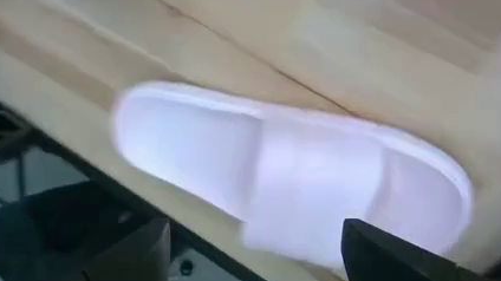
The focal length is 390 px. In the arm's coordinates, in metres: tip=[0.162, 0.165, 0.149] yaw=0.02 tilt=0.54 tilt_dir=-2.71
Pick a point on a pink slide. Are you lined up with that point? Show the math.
Pink slide: pixel (298, 169)
Spot straight below the gripper: (379, 71)
Error right in the image ≈ -0.036 m
Error up in the image ≈ -0.069 m
Image right, in the arm's axes = (cos(yaw), sin(yaw)) = (cos(0.02), sin(0.02)) = (1.000, 0.020)
Image up, in the arm's axes = (-sin(yaw), cos(yaw)) = (-0.020, 1.000)
Move = error right * image right + error up * image up = -0.036 * (1.000, 0.020) + (-0.069) * (-0.020, 1.000) = (-0.035, -0.070) m
New position = tip + move = (0.162, 0.165) + (-0.035, -0.070) = (0.127, 0.095) m
Length of the move = sqrt((-0.035)^2 + (-0.070)^2) = 0.078 m
Lined up (within 0.02 m)? 0.078 >= 0.02, so no
